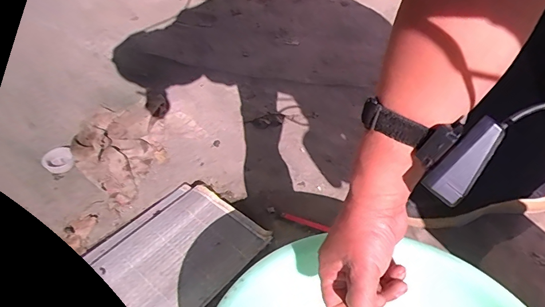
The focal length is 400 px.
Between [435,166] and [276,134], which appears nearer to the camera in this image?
[435,166]

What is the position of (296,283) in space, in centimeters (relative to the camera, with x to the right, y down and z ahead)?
(2.9, 15.6, 48.7)

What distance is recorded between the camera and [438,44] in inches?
11.44

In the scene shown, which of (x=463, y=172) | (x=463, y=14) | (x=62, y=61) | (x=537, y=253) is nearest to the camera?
(x=463, y=14)

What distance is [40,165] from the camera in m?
0.79

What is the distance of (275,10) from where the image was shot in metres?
1.31

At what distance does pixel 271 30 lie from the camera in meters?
1.22

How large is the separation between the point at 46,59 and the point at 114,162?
403 mm

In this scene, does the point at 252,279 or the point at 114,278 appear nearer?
the point at 252,279

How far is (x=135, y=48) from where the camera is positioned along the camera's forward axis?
3.615 feet

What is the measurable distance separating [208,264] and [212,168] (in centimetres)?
23.5

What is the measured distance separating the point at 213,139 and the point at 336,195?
0.985 feet

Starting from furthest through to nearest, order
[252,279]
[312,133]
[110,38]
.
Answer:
[110,38] > [312,133] > [252,279]

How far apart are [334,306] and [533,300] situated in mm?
326

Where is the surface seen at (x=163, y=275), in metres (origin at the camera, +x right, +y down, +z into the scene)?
(-0.161, 0.180, 0.596)

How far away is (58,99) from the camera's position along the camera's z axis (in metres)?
0.95

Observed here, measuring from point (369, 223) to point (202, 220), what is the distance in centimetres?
37.9

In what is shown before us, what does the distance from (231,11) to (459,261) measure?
3.573 feet

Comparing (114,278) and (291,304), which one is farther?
(114,278)

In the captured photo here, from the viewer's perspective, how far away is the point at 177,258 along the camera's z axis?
0.62 m

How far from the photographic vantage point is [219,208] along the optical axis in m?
0.68

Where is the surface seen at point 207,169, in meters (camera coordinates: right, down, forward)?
(-0.128, 0.031, 0.794)

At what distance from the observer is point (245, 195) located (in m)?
0.73
